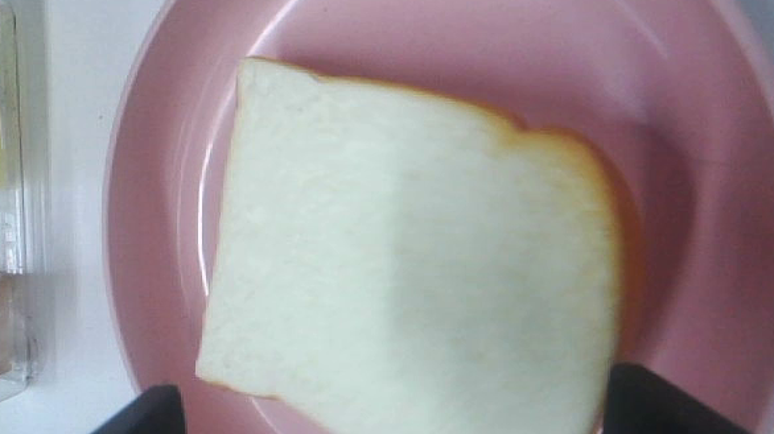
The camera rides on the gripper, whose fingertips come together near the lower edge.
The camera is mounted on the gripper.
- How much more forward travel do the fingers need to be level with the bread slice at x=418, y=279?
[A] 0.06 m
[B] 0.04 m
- A
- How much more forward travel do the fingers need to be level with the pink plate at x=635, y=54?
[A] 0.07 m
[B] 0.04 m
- A
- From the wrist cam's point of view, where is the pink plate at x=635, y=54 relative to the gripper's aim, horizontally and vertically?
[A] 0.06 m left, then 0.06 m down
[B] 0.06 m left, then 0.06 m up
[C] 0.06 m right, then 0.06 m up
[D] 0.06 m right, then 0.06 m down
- C
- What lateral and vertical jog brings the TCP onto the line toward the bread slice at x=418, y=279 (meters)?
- 0.01 m right, then 0.00 m up.
